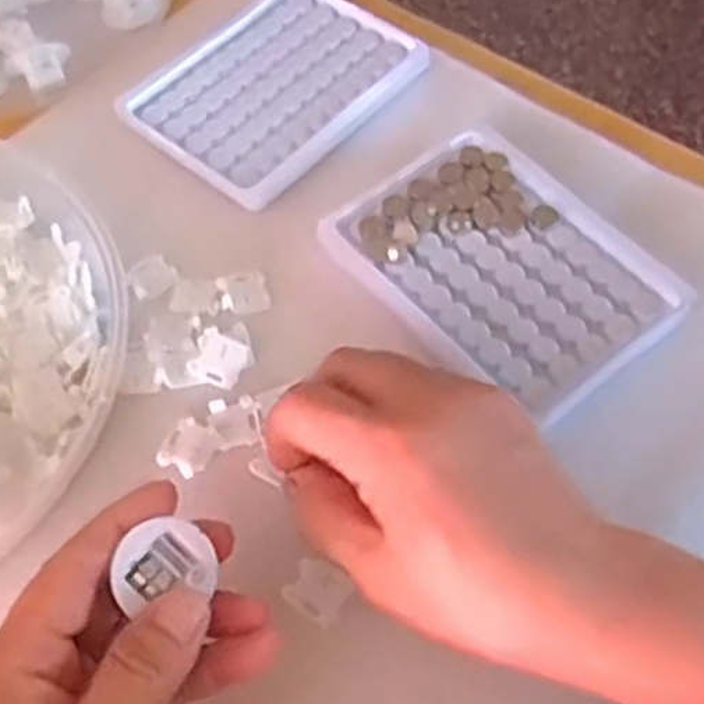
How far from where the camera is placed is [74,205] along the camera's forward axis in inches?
15.22

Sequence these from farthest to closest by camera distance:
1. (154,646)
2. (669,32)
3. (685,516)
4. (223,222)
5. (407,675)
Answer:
(669,32) → (223,222) → (685,516) → (407,675) → (154,646)

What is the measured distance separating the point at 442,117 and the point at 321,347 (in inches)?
5.43

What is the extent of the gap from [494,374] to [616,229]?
9.1 centimetres

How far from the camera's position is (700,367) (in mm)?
379

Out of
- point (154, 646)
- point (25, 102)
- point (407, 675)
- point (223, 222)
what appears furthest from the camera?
point (25, 102)

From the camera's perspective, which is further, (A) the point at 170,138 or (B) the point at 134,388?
(A) the point at 170,138

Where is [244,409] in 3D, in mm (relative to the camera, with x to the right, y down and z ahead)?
(-43, 23, 377)

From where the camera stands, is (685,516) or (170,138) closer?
(685,516)

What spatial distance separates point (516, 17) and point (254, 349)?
1366 mm

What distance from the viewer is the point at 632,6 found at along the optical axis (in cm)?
158.0

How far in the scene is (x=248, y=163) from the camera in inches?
16.97

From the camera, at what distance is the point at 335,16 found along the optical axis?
0.48 meters

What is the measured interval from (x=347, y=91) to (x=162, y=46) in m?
0.11

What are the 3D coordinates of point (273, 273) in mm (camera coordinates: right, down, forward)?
(-34, -34, 409)

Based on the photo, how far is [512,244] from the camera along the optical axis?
0.40m

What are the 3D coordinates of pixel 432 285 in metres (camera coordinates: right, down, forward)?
(0.034, -0.028, 0.391)

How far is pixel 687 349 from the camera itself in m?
0.38

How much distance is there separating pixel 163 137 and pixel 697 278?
246 millimetres

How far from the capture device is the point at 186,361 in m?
0.38

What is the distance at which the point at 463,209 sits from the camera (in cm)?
40.6

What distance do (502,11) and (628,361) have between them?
1364mm
